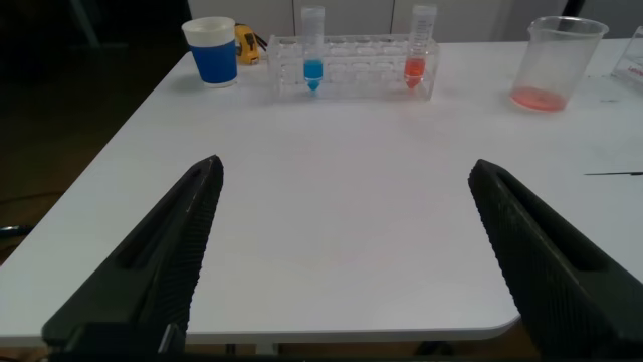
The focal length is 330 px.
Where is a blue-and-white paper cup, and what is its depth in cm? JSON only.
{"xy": [208, 31], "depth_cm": 45.9}
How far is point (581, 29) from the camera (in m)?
0.41
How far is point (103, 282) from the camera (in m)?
0.07
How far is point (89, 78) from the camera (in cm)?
242.8
